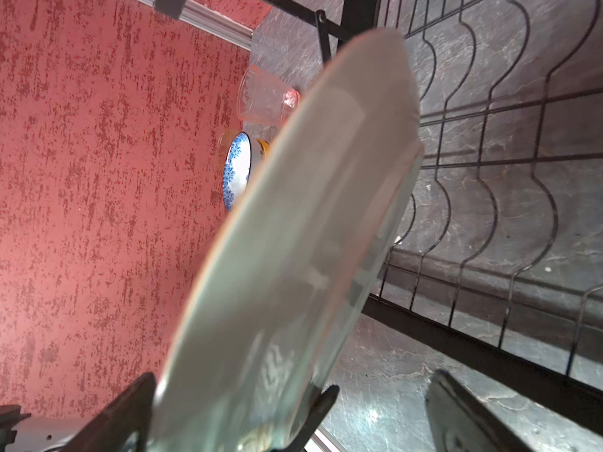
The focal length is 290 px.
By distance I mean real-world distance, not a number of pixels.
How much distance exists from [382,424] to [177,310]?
56.8 centimetres

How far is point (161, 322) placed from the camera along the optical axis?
70.3cm

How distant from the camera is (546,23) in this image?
8.14 inches

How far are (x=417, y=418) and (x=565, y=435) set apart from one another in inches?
4.36

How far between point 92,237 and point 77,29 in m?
0.41

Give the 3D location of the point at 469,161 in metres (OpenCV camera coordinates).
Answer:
(0.134, -0.049, 0.243)

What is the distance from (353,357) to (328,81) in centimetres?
34.3

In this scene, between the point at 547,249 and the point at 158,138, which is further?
the point at 158,138

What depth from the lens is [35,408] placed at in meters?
0.58

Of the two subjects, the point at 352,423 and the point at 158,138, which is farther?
the point at 158,138

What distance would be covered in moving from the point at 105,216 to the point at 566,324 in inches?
29.47

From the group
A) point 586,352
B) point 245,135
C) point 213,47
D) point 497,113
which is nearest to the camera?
point 586,352

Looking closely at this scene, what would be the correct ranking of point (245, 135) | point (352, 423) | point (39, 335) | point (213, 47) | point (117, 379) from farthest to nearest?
point (213, 47) > point (117, 379) > point (39, 335) > point (245, 135) > point (352, 423)

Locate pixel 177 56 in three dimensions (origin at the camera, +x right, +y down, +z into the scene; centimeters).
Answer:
(-30.5, -38.9, 70.5)

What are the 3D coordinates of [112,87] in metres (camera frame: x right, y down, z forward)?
(-0.420, -0.289, 0.633)

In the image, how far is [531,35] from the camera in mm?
213

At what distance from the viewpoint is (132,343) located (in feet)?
2.20

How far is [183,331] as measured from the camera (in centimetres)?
5.8

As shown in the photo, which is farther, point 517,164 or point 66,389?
point 66,389

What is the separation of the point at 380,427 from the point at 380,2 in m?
0.43

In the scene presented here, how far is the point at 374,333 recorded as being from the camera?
33.1cm

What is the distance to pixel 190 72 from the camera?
724 mm

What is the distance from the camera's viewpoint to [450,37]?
0.867 ft
